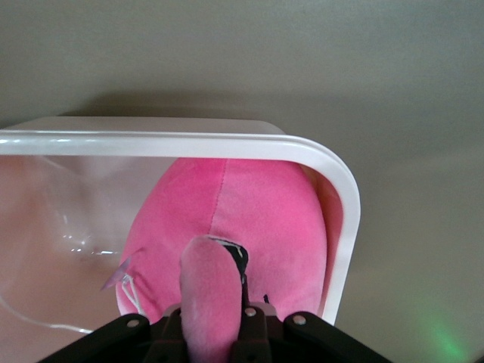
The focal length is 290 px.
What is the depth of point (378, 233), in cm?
37.5
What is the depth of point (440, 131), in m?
0.32
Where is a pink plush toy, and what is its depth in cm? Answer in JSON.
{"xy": [259, 204], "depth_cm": 17.5}
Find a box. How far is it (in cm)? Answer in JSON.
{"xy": [78, 175], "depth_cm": 33.0}
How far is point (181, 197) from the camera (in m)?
0.17
